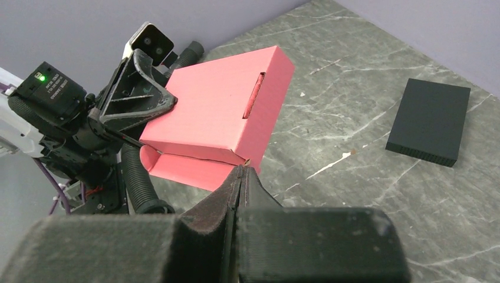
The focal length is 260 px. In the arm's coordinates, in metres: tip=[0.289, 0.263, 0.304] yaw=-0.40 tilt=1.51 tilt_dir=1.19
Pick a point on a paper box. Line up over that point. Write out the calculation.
Paper box: at (209, 137)
Where the gripper would land: (297, 267)
Gap right in the picture ≈ -0.025 m
Gap up in the picture ≈ 0.029 m
Picture right, in the arm's axes = (cos(yaw), sin(yaw)) = (cos(-0.40), sin(-0.40)) = (0.921, -0.389)
Picture up, in the arm's axes = (-sin(yaw), cos(yaw)) = (0.389, 0.921)
Move = gap right * picture right + gap up * picture up = -0.025 * (0.921, -0.389) + 0.029 * (0.389, 0.921) = (-0.012, 0.036) m
Target = tip + move = (0.289, 0.263) + (-0.012, 0.036) = (0.277, 0.299) m
Distance to move = sqrt((-0.012)^2 + 0.036^2) = 0.038 m
Lined up to begin with (within 0.02 m)? 0.038 >= 0.02, so no
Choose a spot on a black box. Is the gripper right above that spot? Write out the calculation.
Black box: at (427, 127)
Where the gripper would land: (297, 267)
Gap right in the picture ≈ 0.240 m
Gap up in the picture ≈ 0.202 m
Picture right, in the arm's axes = (cos(yaw), sin(yaw)) = (cos(-0.40), sin(-0.40)) = (0.921, -0.389)
Picture up, in the arm's axes = (-sin(yaw), cos(yaw)) = (0.389, 0.921)
Move = gap right * picture right + gap up * picture up = 0.240 * (0.921, -0.389) + 0.202 * (0.389, 0.921) = (0.300, 0.093) m
Target = tip + move = (0.289, 0.263) + (0.300, 0.093) = (0.589, 0.356) m
Distance to move = sqrt(0.300^2 + 0.093^2) = 0.314 m
Lined up (within 0.02 m)? 0.314 >= 0.02, so no
